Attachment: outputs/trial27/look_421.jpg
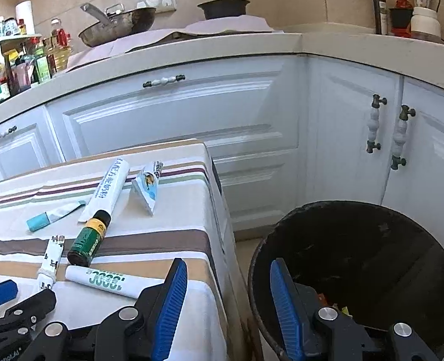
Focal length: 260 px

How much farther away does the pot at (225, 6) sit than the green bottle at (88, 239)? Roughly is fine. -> 582mm
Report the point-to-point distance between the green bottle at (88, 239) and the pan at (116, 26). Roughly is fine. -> 828mm
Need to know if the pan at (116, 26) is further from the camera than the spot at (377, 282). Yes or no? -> Yes
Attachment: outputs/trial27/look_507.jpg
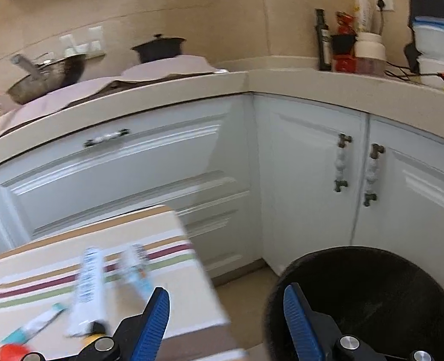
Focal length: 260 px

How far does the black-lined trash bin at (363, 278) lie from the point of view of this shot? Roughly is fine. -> 356mm
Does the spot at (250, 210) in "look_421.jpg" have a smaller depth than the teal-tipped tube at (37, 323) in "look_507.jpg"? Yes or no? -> No
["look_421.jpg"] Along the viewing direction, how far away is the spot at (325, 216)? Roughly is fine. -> 356mm
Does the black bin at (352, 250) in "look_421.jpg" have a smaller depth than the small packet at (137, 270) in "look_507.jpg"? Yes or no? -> No
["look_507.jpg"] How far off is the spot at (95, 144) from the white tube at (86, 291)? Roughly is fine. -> 461mm
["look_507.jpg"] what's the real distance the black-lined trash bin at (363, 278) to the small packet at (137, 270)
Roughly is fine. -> 343mm
